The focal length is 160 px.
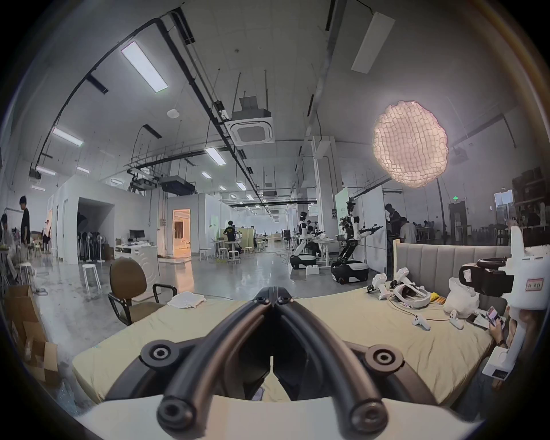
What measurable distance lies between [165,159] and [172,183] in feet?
4.91

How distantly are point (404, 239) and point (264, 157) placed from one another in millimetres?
7207

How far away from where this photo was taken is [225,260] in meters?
6.03

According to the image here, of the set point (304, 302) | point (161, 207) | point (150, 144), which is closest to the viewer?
point (304, 302)

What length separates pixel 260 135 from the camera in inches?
134.92

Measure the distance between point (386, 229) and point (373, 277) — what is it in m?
0.97

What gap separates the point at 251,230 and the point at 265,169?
3.59 meters

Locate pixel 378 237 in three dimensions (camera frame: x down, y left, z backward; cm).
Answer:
(35.1, -209.8, -286.9)

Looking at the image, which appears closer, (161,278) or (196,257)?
(161,278)

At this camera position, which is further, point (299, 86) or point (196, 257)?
point (196, 257)

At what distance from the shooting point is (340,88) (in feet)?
11.96

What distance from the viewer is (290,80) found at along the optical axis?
348.8 centimetres

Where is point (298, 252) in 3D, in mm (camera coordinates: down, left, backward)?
(862, -621, -4311)

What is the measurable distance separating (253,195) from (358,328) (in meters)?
7.93

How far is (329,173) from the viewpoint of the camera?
21.146 ft

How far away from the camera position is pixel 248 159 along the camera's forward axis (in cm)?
804.3

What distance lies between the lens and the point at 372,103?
13.172ft

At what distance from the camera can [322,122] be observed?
214.99 inches

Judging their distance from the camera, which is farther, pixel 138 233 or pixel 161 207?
pixel 161 207

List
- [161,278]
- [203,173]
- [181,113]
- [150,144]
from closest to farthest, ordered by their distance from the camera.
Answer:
[161,278] → [181,113] → [150,144] → [203,173]

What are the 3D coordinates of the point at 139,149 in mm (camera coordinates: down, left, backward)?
(-3327, 6288, -5322)

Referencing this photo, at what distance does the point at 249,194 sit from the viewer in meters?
8.07

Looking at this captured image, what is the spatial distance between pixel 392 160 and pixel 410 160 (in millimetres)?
206
